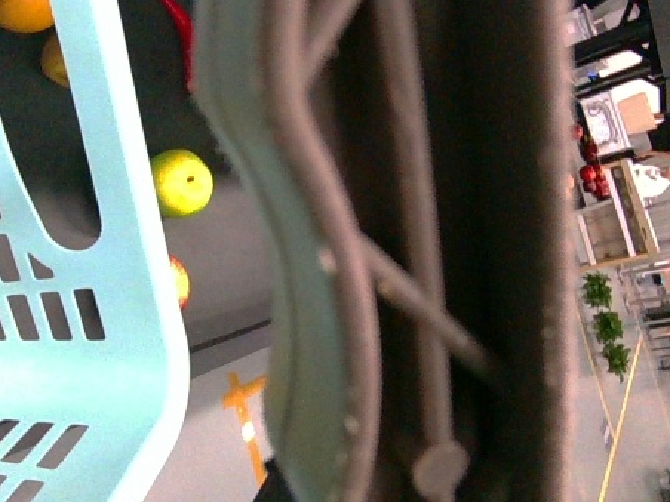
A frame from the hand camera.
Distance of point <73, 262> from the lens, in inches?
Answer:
It's 9.2 inches away.
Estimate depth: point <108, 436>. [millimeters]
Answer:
Approximately 226 millimeters.
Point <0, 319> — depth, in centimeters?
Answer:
Somewhere near 22.4 centimeters.
